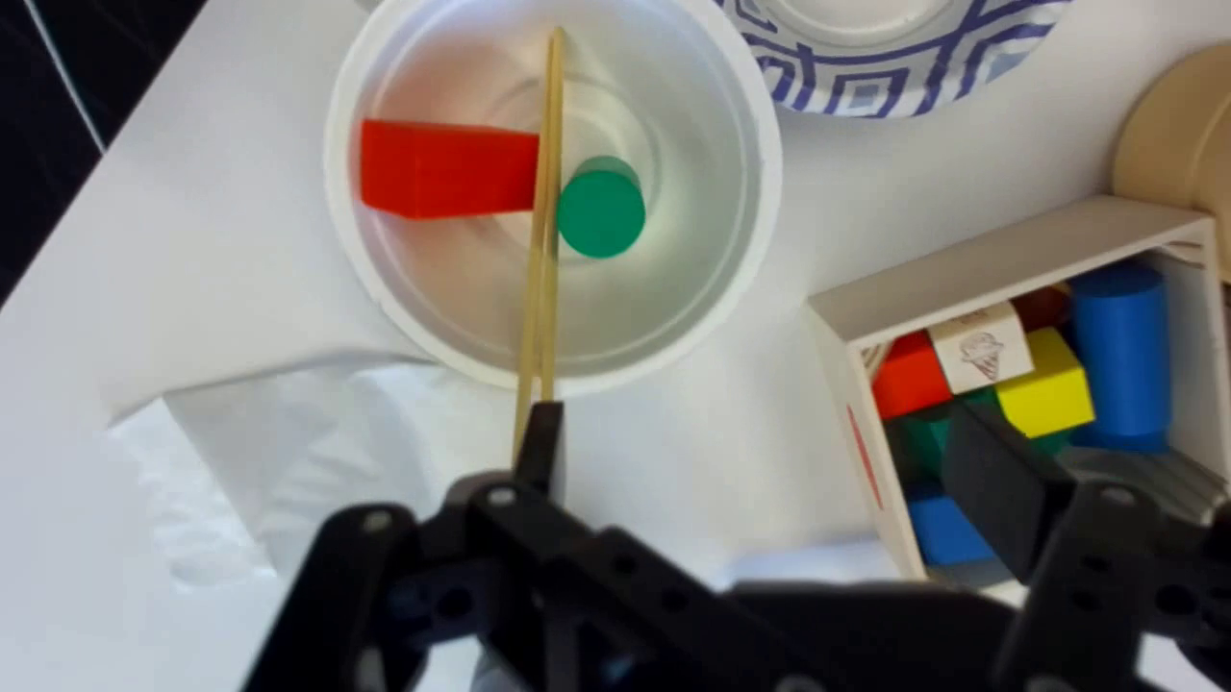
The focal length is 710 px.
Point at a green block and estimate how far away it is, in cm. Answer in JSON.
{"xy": [601, 212], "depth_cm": 25.4}
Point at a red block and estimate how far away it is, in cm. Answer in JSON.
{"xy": [448, 170], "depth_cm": 23.6}
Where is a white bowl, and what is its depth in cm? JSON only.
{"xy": [766, 182], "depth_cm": 24.2}
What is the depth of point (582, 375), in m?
0.268
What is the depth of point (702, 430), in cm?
33.2
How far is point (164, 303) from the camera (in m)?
0.308
